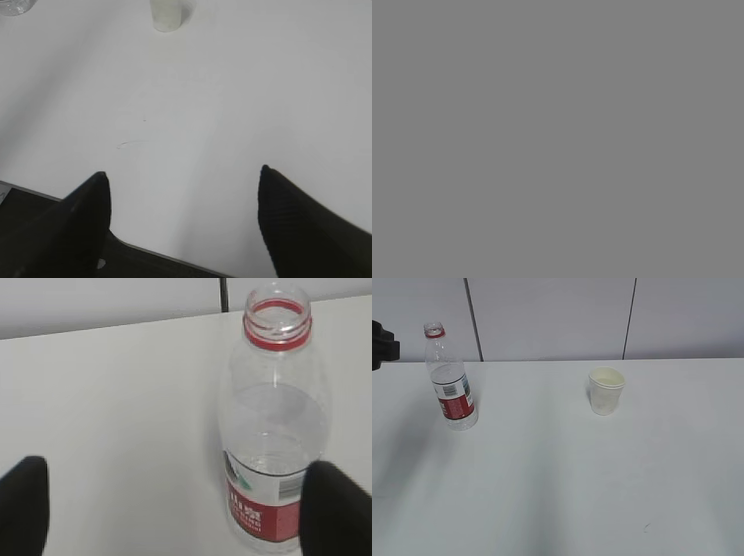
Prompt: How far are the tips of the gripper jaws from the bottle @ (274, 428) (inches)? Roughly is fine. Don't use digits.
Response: five inches

